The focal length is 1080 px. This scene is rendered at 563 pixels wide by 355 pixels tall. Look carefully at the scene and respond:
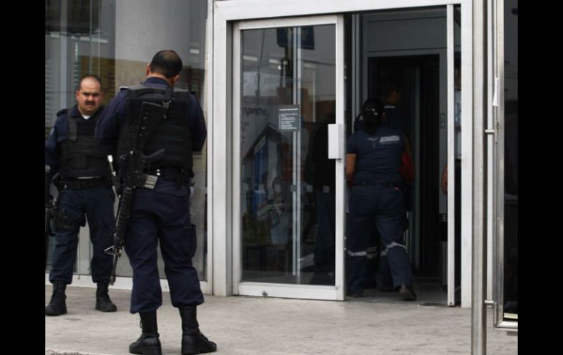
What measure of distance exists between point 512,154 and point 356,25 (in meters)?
6.14

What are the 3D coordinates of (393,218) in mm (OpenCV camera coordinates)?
(1001, 365, 9625)

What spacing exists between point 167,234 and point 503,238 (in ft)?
7.22

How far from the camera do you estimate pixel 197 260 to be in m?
9.81

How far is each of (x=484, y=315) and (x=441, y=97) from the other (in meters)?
5.62

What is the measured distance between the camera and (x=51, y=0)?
35.1 ft

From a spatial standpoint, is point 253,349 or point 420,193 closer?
point 253,349

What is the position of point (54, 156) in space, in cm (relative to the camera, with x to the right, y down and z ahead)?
(-183, -17, 872)

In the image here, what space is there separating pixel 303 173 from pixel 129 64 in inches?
79.7

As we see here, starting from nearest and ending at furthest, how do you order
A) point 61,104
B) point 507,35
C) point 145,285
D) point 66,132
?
point 507,35 < point 145,285 < point 66,132 < point 61,104

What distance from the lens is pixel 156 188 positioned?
21.9 feet

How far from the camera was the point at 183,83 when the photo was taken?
9.80 metres

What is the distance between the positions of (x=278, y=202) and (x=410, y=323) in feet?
6.61

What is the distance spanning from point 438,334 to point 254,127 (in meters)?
2.96

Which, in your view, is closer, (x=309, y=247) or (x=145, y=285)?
(x=145, y=285)

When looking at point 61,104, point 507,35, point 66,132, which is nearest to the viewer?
point 507,35

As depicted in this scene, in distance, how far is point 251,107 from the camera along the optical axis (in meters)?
9.57

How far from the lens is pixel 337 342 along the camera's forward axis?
7133 mm

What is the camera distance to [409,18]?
1142 cm

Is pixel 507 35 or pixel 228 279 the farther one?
pixel 228 279

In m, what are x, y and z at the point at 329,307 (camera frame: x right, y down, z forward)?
(0.40, 1.07, 8.91)

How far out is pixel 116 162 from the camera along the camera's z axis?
6.86 m

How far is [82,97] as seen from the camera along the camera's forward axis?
28.1 feet
